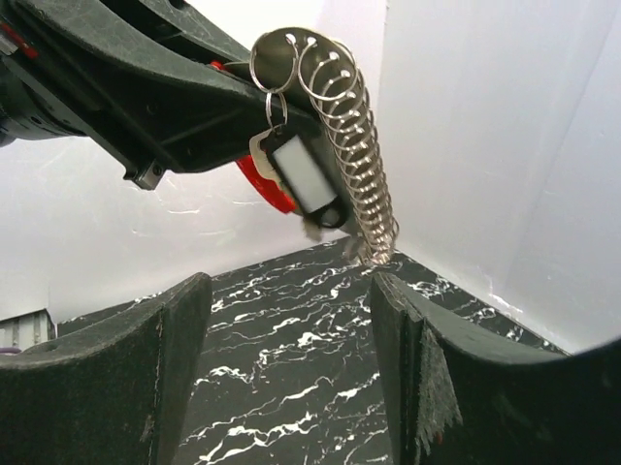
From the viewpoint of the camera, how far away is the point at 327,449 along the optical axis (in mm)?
466

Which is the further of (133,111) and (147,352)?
(133,111)

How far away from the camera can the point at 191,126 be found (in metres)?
0.183

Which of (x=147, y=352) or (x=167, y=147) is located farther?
(x=167, y=147)

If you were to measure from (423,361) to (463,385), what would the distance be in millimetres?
21

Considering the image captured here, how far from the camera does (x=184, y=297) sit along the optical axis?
4.42 inches

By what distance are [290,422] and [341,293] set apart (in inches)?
11.88

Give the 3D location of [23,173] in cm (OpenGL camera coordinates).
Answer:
(-43.7, 9.5, -57.3)

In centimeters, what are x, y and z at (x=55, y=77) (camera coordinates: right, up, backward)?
(-10.7, 6.7, -15.9)

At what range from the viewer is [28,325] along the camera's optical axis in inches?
25.12

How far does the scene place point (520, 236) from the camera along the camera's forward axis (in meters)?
0.686

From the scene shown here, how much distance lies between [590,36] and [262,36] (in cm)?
61.3

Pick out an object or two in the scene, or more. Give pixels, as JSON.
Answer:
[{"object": "red keyring", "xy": [264, 184]}]

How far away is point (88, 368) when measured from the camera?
0.199 ft

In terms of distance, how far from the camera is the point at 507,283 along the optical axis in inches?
28.45

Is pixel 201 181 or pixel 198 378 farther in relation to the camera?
pixel 201 181

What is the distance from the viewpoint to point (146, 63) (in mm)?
153

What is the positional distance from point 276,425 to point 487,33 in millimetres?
714
